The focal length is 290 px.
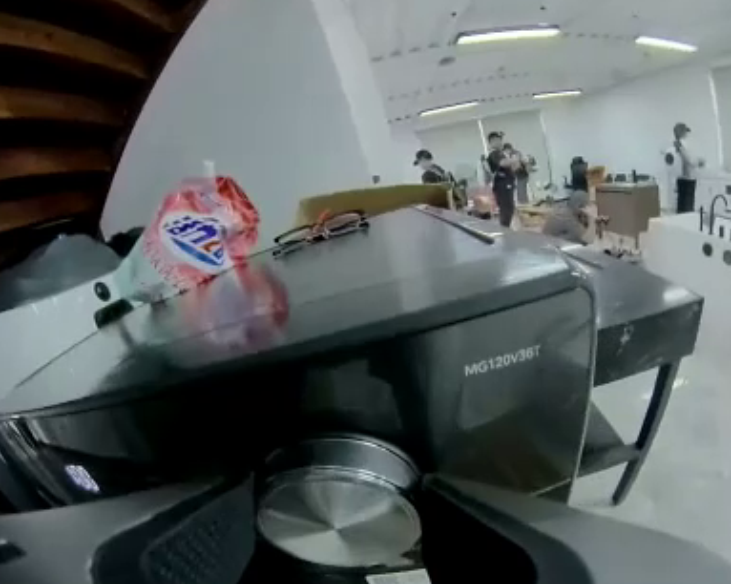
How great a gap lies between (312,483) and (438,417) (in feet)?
0.170

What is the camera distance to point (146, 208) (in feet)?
4.815

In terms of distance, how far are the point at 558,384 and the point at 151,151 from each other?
2.005 meters

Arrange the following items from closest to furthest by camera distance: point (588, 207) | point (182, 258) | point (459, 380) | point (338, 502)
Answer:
point (338, 502)
point (459, 380)
point (182, 258)
point (588, 207)

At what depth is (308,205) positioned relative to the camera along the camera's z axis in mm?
1045

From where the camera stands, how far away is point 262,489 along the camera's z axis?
0.077 metres

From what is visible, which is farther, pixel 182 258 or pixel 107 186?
pixel 107 186

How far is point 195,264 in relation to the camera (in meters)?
0.433

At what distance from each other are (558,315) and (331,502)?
0.335 feet

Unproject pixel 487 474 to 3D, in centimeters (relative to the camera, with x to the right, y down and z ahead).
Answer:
(5.9, 8.2, 11.3)

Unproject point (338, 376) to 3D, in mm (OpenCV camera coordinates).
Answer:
(-8, 26, 86)

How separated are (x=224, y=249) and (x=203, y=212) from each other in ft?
0.243

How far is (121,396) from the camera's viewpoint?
8.6 cm

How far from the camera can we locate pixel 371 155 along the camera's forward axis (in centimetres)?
158.4

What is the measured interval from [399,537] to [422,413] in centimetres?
4.7

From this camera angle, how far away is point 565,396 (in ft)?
0.317

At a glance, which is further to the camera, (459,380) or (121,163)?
(121,163)

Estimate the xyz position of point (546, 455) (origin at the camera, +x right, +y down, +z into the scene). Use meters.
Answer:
(0.081, 0.068, 0.103)

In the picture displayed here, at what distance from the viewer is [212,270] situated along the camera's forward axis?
0.460 meters

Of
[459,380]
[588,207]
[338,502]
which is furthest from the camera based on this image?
[588,207]

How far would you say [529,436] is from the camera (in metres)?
0.100

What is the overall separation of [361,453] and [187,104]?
189.1 cm

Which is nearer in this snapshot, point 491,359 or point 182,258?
point 491,359
